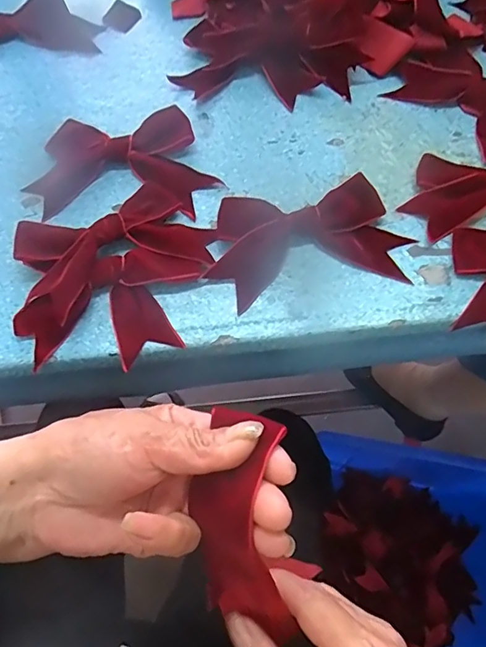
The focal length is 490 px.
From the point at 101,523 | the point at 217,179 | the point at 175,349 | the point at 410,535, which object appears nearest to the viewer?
the point at 101,523

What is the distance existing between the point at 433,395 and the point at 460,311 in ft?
1.741

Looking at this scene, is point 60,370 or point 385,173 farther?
point 385,173

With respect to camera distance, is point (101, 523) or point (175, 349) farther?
point (175, 349)

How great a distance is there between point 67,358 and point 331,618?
0.729 feet

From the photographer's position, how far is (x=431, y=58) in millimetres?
423

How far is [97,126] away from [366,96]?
0.235 meters

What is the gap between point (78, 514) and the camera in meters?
0.218

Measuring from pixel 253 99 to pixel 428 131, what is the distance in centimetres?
15.2

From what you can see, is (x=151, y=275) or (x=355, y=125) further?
(x=355, y=125)

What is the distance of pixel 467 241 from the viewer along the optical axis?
360 millimetres

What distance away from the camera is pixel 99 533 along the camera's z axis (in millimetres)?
219

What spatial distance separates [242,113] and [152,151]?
90 mm

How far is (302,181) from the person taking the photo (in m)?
0.391

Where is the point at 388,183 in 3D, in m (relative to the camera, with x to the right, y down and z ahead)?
(0.116, -0.111, 0.386)

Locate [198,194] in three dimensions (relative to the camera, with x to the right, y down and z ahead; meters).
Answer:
(-0.035, -0.102, 0.382)

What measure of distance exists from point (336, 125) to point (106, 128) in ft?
0.638

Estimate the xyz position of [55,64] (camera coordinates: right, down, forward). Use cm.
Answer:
(-17.1, -23.7, 44.3)

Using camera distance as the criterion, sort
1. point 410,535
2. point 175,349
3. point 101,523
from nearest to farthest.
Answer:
point 101,523
point 175,349
point 410,535

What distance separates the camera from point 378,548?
0.868 m

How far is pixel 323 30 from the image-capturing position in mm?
418

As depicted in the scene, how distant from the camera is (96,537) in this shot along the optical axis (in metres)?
0.220

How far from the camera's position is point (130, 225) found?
356mm
